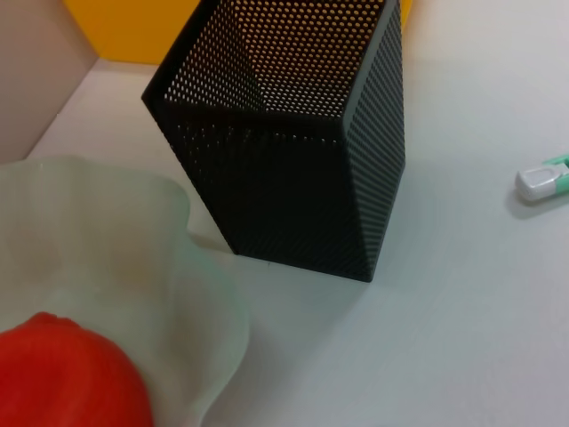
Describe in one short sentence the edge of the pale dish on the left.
The pale dish has a wavy, scalloped edge.
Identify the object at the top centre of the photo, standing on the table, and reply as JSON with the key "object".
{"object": "black mesh pen holder"}
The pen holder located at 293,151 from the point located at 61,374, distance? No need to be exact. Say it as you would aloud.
eleven centimetres
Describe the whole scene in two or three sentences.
A black, open-topped mesh container stands on a white surface, with something yellow-orange behind it. At the lower left is a pale, wavy-edged bowl or dish with a rounded red object in it. A small white and green item is partly visible at the right edge.
